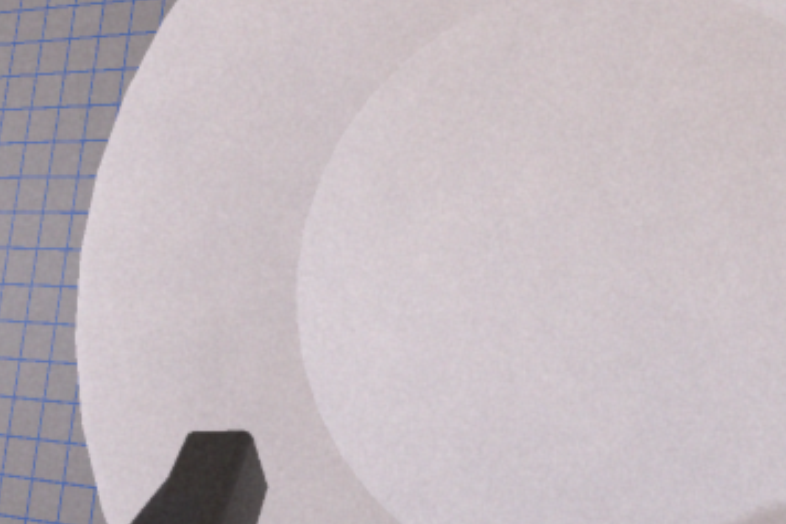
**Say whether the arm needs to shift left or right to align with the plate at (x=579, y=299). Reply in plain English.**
To grasp the plate, the jaws have to slide right.

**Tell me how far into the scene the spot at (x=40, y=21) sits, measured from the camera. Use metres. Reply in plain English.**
The camera sees the spot at (x=40, y=21) at a depth of 0.185 m.

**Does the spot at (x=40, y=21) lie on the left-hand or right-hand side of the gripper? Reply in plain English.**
The spot at (x=40, y=21) lies to the gripper's left.

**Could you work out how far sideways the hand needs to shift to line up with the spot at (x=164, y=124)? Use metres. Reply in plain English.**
The lateral shift required before the jaws line up with the spot at (x=164, y=124) is 0.079 m left.

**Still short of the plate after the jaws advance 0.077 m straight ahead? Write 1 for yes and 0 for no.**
0

